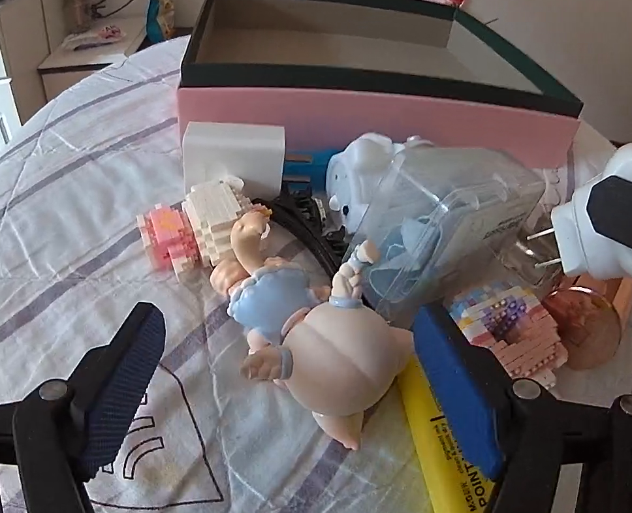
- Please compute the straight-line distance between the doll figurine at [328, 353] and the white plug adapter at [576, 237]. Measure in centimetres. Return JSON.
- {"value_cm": 9.1}
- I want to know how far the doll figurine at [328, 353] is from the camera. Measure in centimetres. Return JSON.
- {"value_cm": 11.2}
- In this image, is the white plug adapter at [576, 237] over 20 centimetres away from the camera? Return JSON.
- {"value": false}
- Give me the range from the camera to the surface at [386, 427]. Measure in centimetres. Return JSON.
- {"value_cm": 13.4}
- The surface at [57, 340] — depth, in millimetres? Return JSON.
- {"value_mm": 132}
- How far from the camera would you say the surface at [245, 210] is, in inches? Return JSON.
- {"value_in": 6.5}
